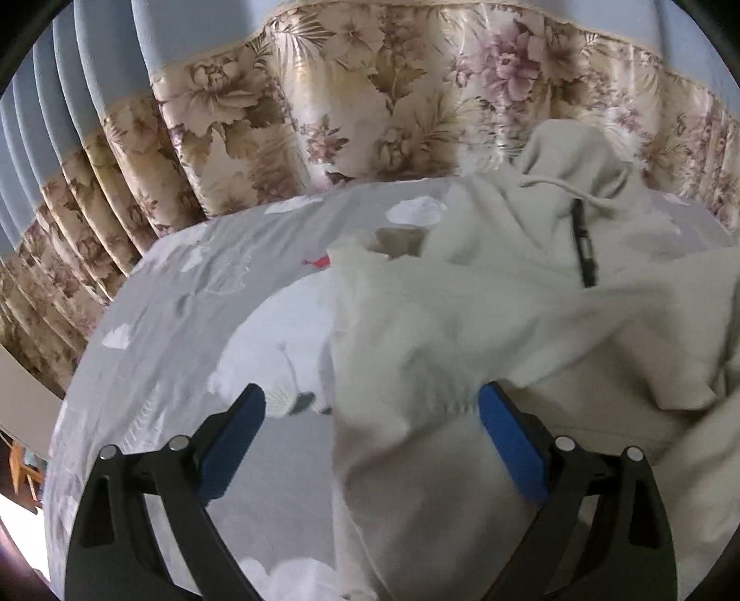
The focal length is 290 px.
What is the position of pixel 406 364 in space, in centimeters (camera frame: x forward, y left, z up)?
(11.0, -1.4, -2.4)

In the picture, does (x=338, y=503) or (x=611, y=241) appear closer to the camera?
(x=338, y=503)

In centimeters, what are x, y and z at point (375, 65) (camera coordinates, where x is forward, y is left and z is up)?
(26.0, -0.6, 29.3)

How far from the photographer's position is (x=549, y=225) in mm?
163

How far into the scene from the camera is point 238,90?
0.30 meters

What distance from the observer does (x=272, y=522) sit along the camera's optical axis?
0.11 m

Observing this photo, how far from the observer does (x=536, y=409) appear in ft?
0.34

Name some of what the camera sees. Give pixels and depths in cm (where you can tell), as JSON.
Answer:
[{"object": "grey bed sheet", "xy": [194, 296], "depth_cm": 24.3}, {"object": "large beige hooded jacket", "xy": [462, 333]}]

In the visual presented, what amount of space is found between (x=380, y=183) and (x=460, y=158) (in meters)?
0.18

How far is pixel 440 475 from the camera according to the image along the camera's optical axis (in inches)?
3.78

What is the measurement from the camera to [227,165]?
0.35 m

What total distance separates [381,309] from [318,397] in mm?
69

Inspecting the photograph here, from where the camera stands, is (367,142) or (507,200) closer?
(507,200)

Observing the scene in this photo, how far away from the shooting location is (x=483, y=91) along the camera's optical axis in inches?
11.23

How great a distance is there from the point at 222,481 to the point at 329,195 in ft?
1.03

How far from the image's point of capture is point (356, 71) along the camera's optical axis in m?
0.25

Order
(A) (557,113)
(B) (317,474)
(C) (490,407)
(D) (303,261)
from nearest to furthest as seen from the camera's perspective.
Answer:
(C) (490,407) < (B) (317,474) < (D) (303,261) < (A) (557,113)

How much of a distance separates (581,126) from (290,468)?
37.3cm
